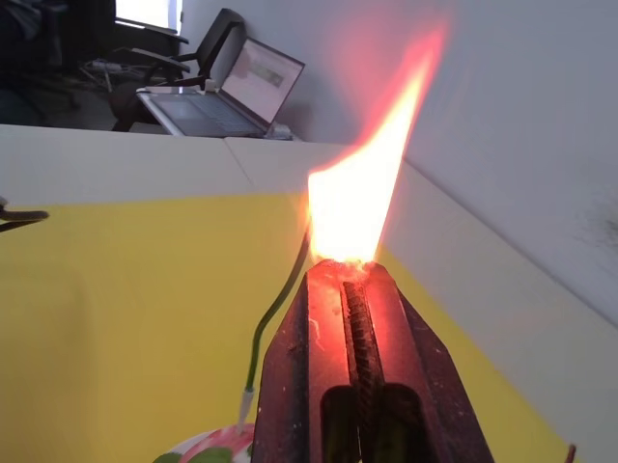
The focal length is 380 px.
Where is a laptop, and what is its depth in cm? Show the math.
Location: (258, 84)
Endpoints: (181, 130), (299, 61)
Apparent size = √((299 − 181)² + (130 − 61)²) = 137 px
Physical size ≈ 38.3 cm
Distance = focal length × physical size ÷ apparent size = 380 × 38.3 ÷ 137 = 106.2 cm
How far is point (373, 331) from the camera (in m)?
0.071
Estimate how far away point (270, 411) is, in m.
0.058
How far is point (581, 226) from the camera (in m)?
0.535
